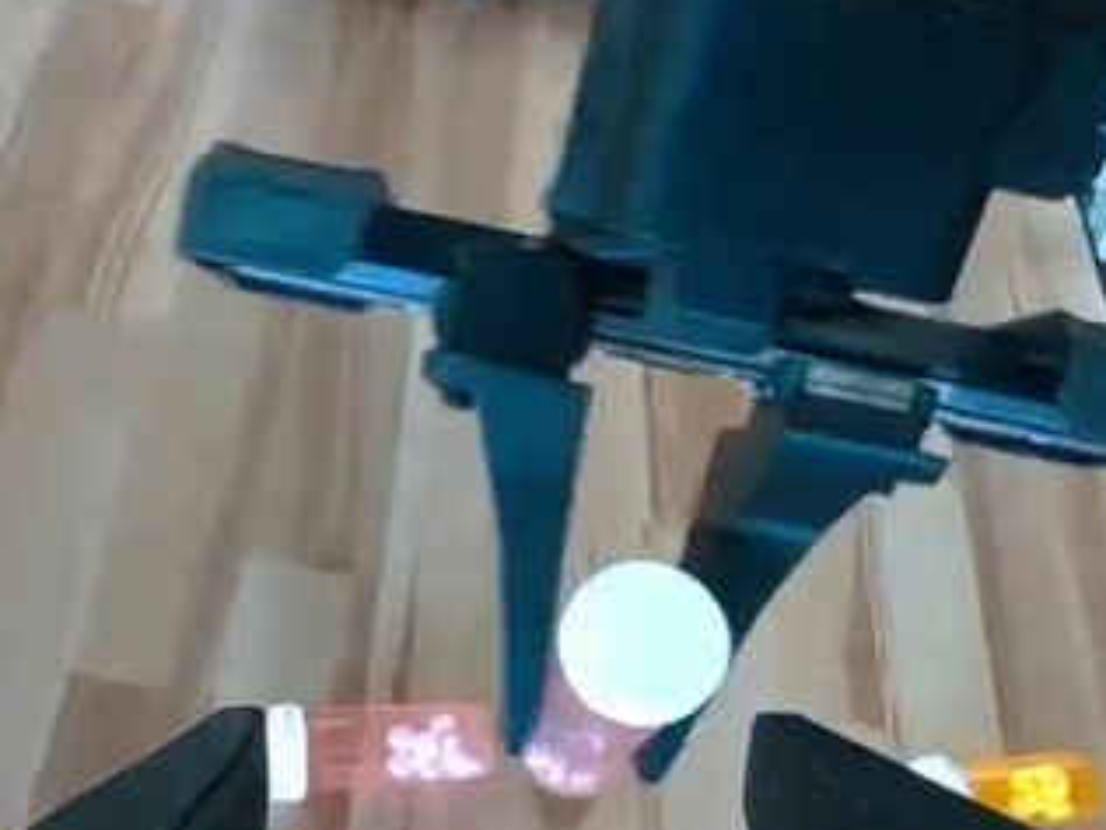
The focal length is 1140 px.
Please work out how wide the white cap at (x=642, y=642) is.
1 in
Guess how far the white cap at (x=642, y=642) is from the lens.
7 in
